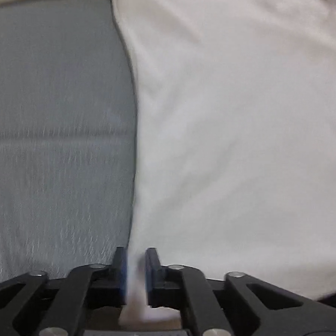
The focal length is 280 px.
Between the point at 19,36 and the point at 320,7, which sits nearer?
the point at 19,36

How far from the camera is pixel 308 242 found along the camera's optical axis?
0.788ft

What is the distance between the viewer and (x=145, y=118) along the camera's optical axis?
0.752ft

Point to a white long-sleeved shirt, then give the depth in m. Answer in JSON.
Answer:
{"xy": [257, 116], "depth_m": 0.276}

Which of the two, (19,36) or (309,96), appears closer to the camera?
(19,36)

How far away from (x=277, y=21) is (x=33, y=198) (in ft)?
1.395

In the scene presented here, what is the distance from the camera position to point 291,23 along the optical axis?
1.305 ft

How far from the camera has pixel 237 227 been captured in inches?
8.69

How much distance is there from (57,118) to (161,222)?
0.374 feet

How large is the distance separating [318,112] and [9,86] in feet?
1.141

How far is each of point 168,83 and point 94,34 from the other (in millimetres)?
90

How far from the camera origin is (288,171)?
0.263 m

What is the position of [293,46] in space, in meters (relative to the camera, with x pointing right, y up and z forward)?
(0.194, 0.186, 0.366)

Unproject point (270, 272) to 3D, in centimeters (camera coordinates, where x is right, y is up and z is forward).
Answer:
(8.8, -8.6, 21.4)

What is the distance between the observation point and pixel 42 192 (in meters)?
0.182

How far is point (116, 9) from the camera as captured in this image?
0.273m

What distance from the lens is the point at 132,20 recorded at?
0.896 ft

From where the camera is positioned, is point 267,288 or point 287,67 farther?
point 287,67
